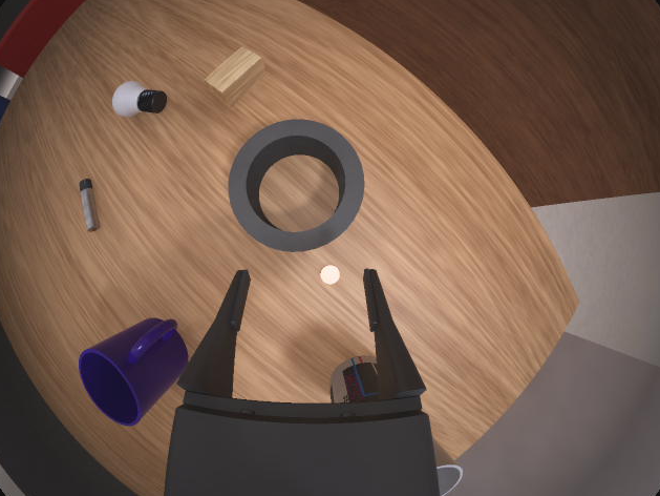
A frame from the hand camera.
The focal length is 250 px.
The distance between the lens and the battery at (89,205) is 202 mm.
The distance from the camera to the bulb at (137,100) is 184 mm.
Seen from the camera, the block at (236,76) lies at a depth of 194 mm.
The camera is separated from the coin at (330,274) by 235 mm.
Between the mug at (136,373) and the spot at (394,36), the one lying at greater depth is the spot at (394,36).
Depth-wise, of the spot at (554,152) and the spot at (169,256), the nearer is the spot at (169,256).
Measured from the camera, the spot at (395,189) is 239 mm away.
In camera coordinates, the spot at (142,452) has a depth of 228 mm.
